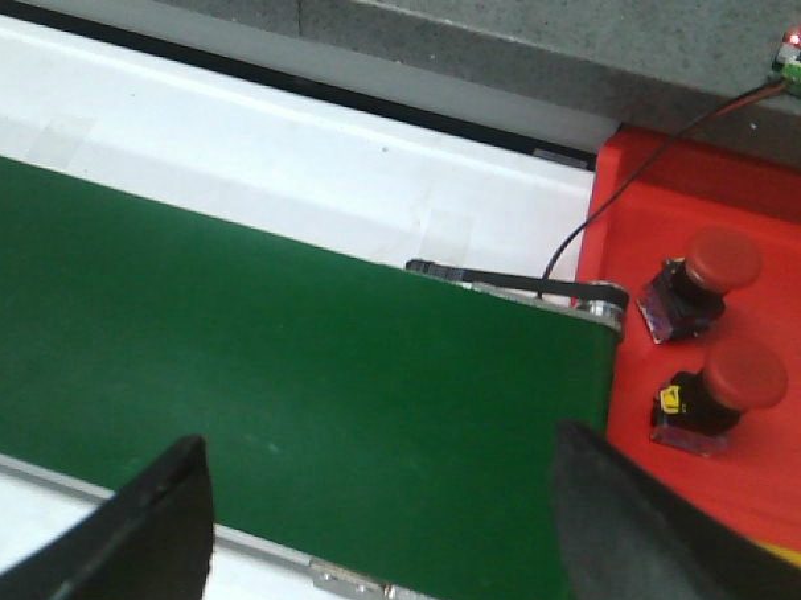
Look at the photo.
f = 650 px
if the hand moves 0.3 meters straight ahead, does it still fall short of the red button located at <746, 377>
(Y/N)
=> N
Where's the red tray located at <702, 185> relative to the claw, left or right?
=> It's right for the red tray located at <702, 185>.
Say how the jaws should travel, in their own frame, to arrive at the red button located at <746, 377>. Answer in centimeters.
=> It's 16.8 centimeters right, 6.9 centimeters down and 17.7 centimeters forward.
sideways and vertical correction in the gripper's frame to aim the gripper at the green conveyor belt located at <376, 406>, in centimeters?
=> You'd move 0.3 centimeters left and 8.0 centimeters down.
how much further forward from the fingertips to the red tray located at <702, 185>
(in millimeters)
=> 348 millimeters ahead.
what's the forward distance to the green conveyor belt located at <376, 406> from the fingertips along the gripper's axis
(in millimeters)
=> Around 168 millimeters to go.
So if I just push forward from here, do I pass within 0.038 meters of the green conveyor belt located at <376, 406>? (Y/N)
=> N
